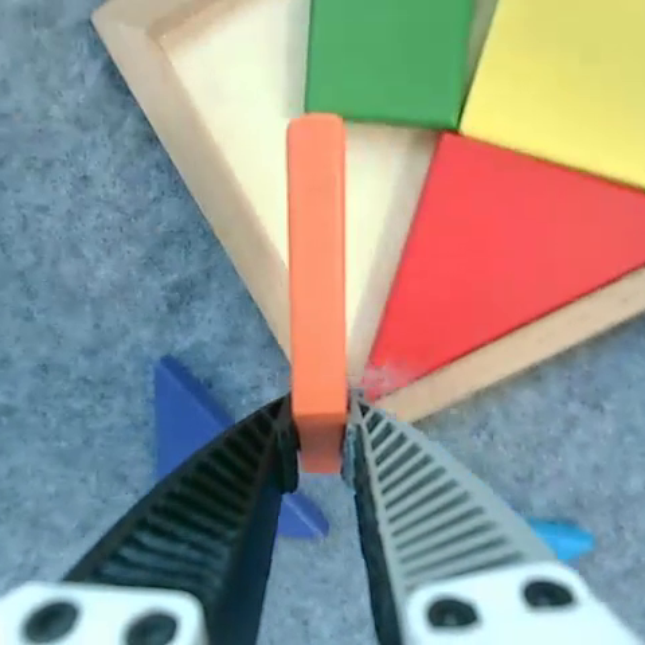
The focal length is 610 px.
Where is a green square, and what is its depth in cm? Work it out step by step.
Location: (386, 59)
Opposite edges: (307, 54), (467, 65)
Apparent size = √((467 - 307)² + (65 - 54)²) = 160 px
Actual size ≈ 3.5 cm
Depth = focal length × actual size / apparent size = 610 × 3.5 / 160 = 13.3 cm
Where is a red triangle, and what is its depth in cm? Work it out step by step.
Location: (518, 234)
Opposite edges: (461, 137), (548, 311)
Apparent size = √((548 - 461)² + (311 - 137)²) = 195 px
Actual size ≈ 4.5 cm
Depth = focal length × actual size / apparent size = 610 × 4.5 / 195 = 14.1 cm
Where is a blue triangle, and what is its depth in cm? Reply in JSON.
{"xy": [188, 417], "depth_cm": 15.6}
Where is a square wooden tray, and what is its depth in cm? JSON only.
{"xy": [212, 67], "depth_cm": 14.4}
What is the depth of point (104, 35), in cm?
14.0
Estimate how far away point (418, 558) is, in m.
0.083
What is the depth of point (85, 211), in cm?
15.6
